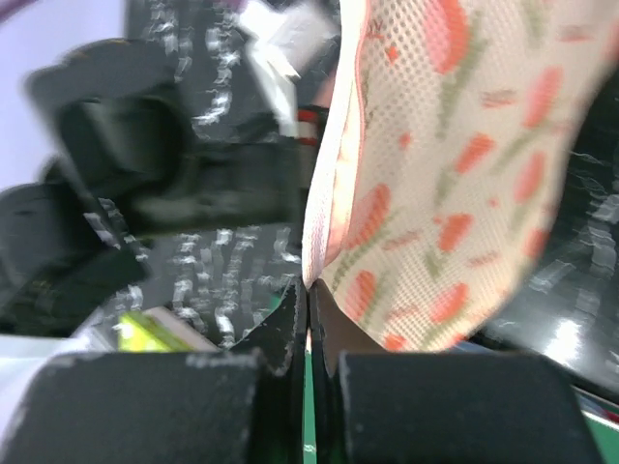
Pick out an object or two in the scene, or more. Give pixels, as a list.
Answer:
- peach mesh watermelon-print laundry bag [435,164]

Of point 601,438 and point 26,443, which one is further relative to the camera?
point 601,438

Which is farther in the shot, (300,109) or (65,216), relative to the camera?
(300,109)

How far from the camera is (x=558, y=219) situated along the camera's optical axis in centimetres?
25.6

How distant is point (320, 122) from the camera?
23.1cm

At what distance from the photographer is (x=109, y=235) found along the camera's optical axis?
0.688 ft

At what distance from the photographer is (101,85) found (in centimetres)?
17.2

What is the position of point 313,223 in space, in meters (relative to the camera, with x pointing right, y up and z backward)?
(0.000, 0.004, -0.129)

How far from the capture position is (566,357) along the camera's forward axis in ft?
0.855

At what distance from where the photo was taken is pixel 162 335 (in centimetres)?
51.4

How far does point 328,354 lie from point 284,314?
29 mm

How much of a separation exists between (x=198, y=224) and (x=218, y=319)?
28.0 cm

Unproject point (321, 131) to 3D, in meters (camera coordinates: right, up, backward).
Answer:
(0.005, 0.064, -0.233)

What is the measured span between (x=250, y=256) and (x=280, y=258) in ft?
0.154

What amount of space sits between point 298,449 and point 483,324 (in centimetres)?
26.1

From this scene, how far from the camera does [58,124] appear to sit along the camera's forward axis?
6.56 inches

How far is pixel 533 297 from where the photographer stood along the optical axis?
0.270 meters

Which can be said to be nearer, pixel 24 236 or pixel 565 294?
pixel 24 236
